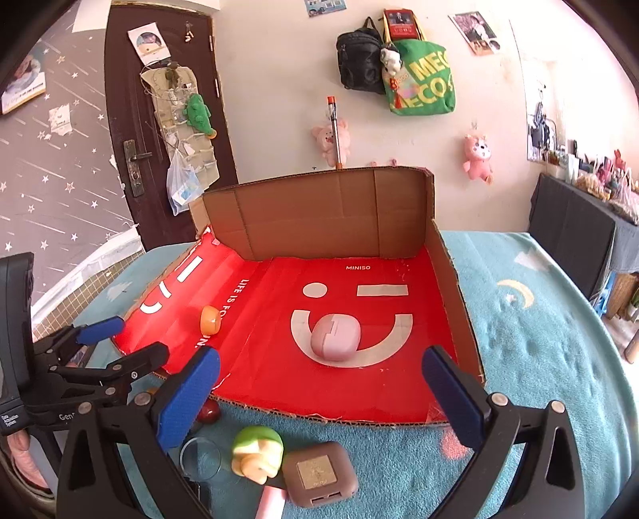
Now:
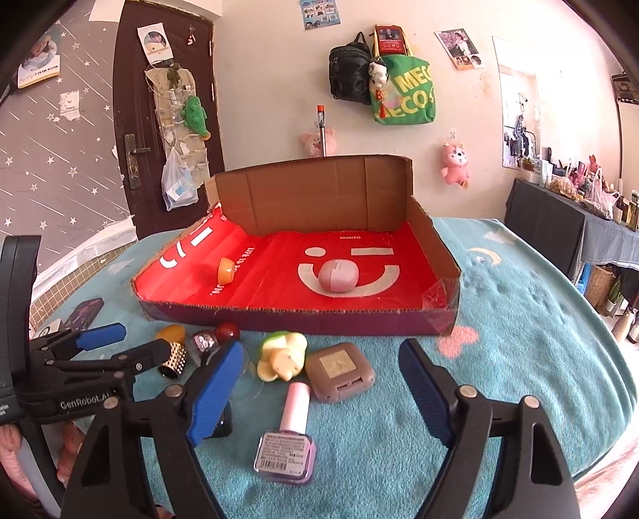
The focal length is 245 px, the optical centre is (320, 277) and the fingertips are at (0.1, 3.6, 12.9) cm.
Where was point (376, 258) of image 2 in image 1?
[386, 302]
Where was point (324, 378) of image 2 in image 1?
[300, 488]
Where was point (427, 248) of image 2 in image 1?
[445, 295]
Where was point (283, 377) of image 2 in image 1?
[256, 481]
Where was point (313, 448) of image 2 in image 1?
out of view
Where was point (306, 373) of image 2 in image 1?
[283, 474]
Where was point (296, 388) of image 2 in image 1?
[269, 494]
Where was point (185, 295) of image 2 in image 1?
[170, 346]
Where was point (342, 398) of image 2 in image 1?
[320, 505]
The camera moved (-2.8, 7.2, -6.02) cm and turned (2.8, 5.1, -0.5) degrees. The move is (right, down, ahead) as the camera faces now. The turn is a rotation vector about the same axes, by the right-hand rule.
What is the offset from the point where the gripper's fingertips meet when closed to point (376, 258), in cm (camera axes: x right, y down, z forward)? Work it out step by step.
In image 1: (386, 302)
Lens distortion: small
Without the rotation = (386, 302) rotated by (-2.8, -5.1, 0.5) degrees = (363, 314)
Disparity in y = 314 - 258 = 56 px
Pixels from centre = 314 - 277 = 37 px
Depth = (focal length * move down - pixels from centre * move ahead) / disparity = (245 * 7.2 - 37 * (-6.02)) / 56 = (1764 - (-222.74)) / 56 = 1986.74 / 56 = 35.5 cm
Right of the camera: about 8.3 cm
Down from the camera: about -2.7 cm
From the fingertips = (right, down, depth) - fingertips = (8.3, -2.7, 35.5) - (0.1, 3.6, 12.9) = (8.2, -6.3, 22.6) cm
Would closing now pinch that exact spot? no
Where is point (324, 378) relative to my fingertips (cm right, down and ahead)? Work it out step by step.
In image 1: (300, 488)
Lens distortion: too large to triangulate
Depth: about 17.0 cm
Right of the camera: about 0.3 cm
Down from the camera: about 7.4 cm
From the fingertips = (right, down, depth) - fingertips = (0.3, 7.4, 17.0) - (0.1, 3.6, 12.9) = (0.2, 3.8, 4.1) cm
Would closing now pinch that exact spot? no
